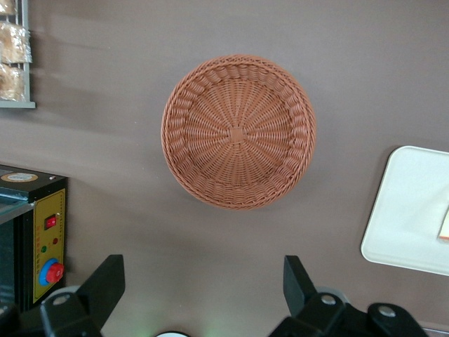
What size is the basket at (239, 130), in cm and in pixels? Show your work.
Real size ~ 29.0 cm
Edges: (161, 131), (315, 131)
Apparent size = 315 - 161 = 154 px
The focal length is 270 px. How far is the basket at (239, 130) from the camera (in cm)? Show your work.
Distance = focal length * real size / apparent size = 270 * 29.0 / 154 = 50.8 cm
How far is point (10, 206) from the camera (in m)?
0.486
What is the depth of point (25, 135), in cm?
60.1
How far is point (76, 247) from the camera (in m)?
0.657
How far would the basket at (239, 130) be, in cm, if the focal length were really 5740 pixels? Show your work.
Distance = focal length * real size / apparent size = 5740 * 29.0 / 154 = 1080.9 cm
